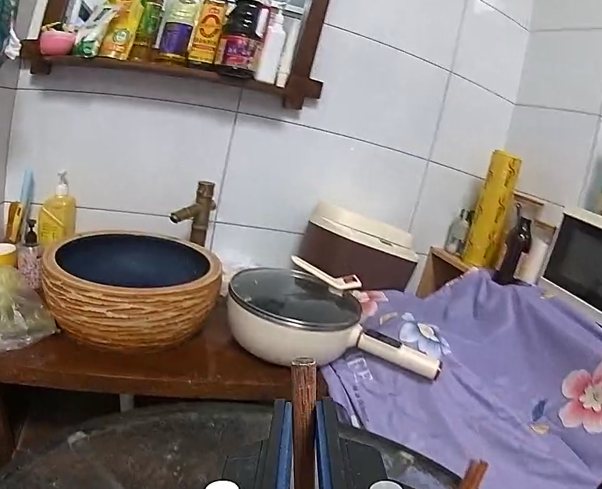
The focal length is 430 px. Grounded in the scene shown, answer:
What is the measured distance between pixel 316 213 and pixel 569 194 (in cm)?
74.2

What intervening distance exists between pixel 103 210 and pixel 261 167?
1.415 ft

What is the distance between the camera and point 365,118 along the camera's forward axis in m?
1.16

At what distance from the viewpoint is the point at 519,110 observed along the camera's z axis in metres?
1.27

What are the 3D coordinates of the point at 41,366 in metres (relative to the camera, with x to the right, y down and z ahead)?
(-0.462, 0.201, 0.625)

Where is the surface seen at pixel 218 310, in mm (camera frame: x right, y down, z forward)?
(-203, 158, 1016)

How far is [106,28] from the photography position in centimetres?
81.8

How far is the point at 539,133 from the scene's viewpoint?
1.18 metres

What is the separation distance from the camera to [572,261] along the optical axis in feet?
3.04

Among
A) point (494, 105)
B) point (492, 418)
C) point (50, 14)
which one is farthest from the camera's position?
point (494, 105)

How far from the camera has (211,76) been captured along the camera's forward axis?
92.1cm

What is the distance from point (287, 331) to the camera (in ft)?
2.50

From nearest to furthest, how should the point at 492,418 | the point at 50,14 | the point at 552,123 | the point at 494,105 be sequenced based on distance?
the point at 492,418 < the point at 50,14 < the point at 552,123 < the point at 494,105

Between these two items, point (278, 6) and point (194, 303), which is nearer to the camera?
point (194, 303)

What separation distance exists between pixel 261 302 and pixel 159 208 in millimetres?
446

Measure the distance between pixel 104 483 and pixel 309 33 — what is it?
1069 millimetres

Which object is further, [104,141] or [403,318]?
[104,141]

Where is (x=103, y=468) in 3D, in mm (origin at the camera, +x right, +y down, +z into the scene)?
(-268, 290, 462)

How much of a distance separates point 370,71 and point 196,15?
0.51 metres

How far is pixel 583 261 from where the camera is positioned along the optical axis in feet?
2.93

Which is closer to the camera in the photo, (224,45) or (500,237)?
(224,45)

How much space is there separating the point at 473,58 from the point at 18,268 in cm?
141.7

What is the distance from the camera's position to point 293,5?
101.2 cm
